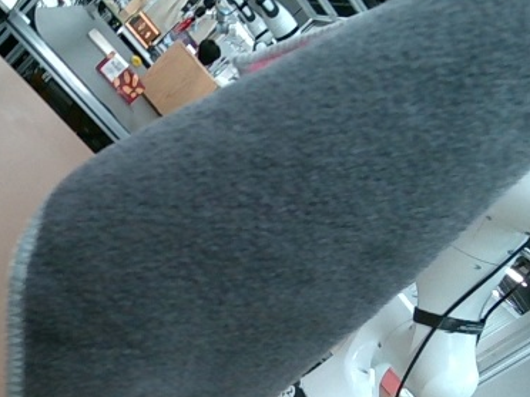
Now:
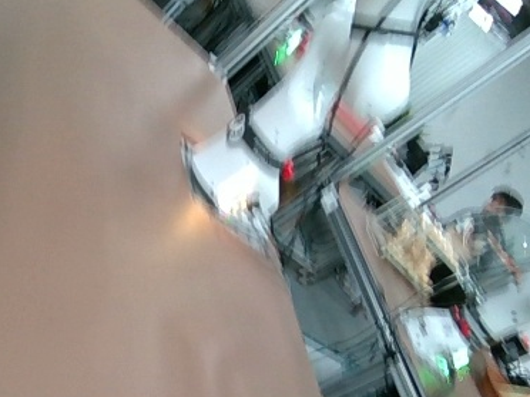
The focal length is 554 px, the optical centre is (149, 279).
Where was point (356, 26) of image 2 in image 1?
[420, 321]
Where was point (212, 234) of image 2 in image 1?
out of view
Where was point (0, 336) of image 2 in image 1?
out of view
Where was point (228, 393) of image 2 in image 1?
out of view
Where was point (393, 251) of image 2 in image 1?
out of view
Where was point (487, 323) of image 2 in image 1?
out of view
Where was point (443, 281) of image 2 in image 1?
out of view
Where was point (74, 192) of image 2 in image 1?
out of view
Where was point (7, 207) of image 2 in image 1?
out of view
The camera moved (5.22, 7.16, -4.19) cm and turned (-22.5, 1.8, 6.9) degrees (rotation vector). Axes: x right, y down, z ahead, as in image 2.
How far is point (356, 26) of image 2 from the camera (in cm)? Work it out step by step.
Same point in image 1: (420, 321)
Lens distortion: small
Without the rotation = (420, 321) rotated by (22.5, -1.8, -6.9) degrees = (404, 64)
Parallax in x = 404 - 356 = 48 px
Pixels from centre = 404 - 149 = 255 px
Depth = (focal length * move right - pixels from centre * move ahead) / parallax = (554 * 5.22 - 255 * (-4.19)) / 48 = (2891.88 - (-1068.45)) / 48 = 3960.33 / 48 = 82.5 cm
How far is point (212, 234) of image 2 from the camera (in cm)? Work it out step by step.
Same point in image 1: out of view, so can't triangulate
Estimated depth ~ 101.9 cm
